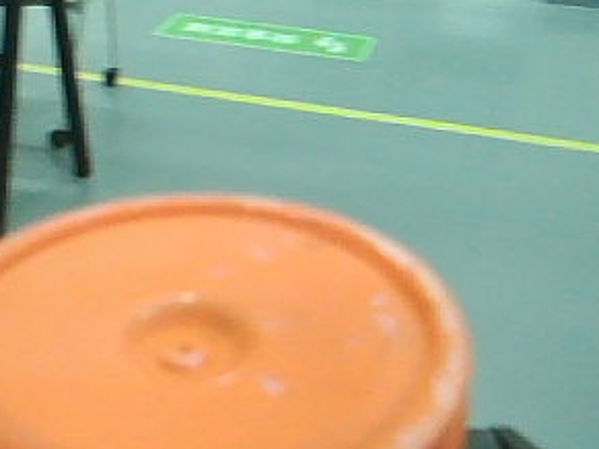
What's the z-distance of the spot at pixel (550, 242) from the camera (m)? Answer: 2.48 metres.
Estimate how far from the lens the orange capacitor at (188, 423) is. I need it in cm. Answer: 7 centimetres.
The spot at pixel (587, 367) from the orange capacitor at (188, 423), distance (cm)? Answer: 205 centimetres.
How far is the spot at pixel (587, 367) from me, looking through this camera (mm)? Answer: 2028 millimetres.
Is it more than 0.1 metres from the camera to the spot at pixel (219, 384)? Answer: Nope.
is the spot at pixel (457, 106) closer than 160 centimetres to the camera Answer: Nope.
